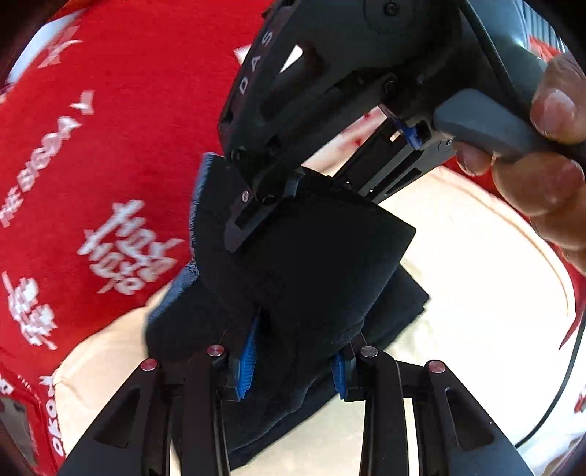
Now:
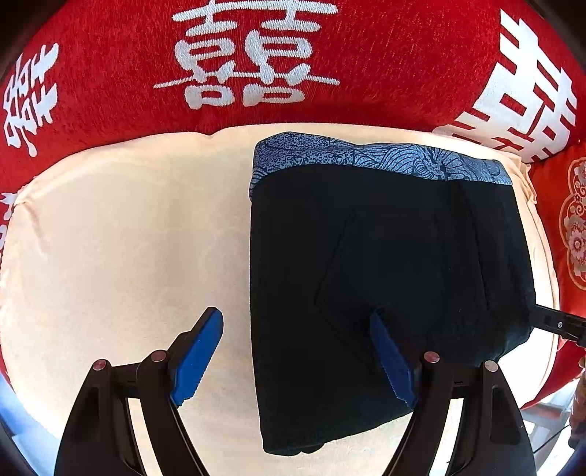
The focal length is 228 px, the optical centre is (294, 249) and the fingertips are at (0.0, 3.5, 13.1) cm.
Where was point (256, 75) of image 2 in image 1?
[141, 263]
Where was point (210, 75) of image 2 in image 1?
[121, 274]
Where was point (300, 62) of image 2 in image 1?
[154, 242]
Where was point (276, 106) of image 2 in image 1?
[168, 272]
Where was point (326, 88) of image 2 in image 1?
[179, 246]
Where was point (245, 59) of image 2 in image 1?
[129, 257]
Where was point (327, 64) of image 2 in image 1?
[166, 234]
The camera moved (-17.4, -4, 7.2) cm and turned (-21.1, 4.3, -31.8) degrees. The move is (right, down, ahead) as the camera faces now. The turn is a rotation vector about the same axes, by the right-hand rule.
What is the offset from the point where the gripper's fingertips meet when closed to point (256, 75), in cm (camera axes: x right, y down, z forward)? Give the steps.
Same point in image 1: (141, 263)
Lens distortion: too large to triangulate
Depth by eye ≈ 17.9 cm
Right of the camera ≈ -3.9 cm
Down from the camera ≈ -17.8 cm
Offset = (right, down, depth) - fingertips = (-3.9, -17.8, 17.9) - (0.0, 3.5, 13.1) = (-3.9, -21.3, 4.8) cm
Would closing now pinch that exact spot? no
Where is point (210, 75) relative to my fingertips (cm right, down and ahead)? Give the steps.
Same point in image 1: (121, 274)
Lens distortion: too large to triangulate
Depth by eye ≈ 17.4 cm
Right of the camera ≈ -8.9 cm
Down from the camera ≈ -18.3 cm
Offset = (right, down, depth) - fingertips = (-8.9, -18.3, 17.4) - (0.0, 3.5, 13.1) = (-8.9, -21.8, 4.3) cm
Would closing now pinch that exact spot? no
